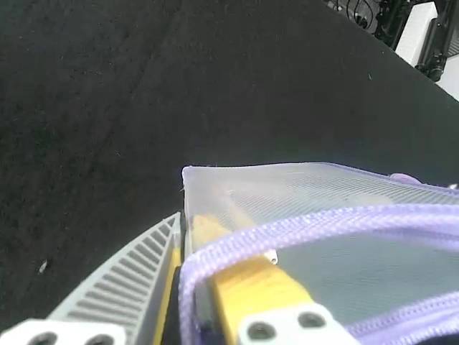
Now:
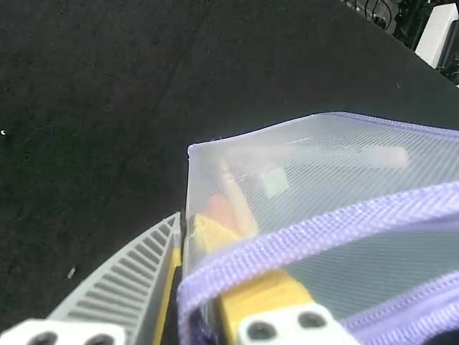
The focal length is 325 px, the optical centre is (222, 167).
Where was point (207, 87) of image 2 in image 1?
[180, 79]
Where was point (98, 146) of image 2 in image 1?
[69, 139]
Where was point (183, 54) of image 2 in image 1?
[154, 47]
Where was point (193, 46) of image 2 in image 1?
[164, 38]
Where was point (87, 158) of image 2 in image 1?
[58, 151]
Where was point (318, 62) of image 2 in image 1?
[289, 54]
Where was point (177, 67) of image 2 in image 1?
[149, 59]
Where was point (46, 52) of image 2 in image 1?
[15, 44]
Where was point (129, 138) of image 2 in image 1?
[101, 130]
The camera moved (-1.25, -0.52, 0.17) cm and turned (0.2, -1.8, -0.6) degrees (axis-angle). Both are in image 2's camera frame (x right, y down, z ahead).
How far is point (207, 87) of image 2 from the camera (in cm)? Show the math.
Same point in image 1: (180, 79)
Lens distortion: small
Without the rotation = (180, 79) rotated by (-0.2, 1.8, 0.6) degrees = (191, 80)
Shift in x = 191 - 207 = -16 px
Pixels from centre = 191 - 222 = -31 px
Depth = (focal length * move right - pixels from centre * move ahead) / shift = (325 * (-1.25) - (-31) * 0.17) / (-16) = (-406.25 - (-5.27)) / (-16) = -400.98 / (-16) = 25.1 cm
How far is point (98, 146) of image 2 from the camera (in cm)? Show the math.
Same point in image 1: (69, 139)
Lens distortion: small
Without the rotation = (69, 139) rotated by (-0.2, 1.8, 0.6) degrees = (82, 139)
Shift in x = 82 - 98 = -16 px
Pixels from centre = 82 - 222 = -140 px
Depth = (focal length * move right - pixels from centre * move ahead) / shift = (325 * (-1.25) - (-140) * 0.17) / (-16) = (-406.25 - (-23.8)) / (-16) = -382.45 / (-16) = 23.9 cm
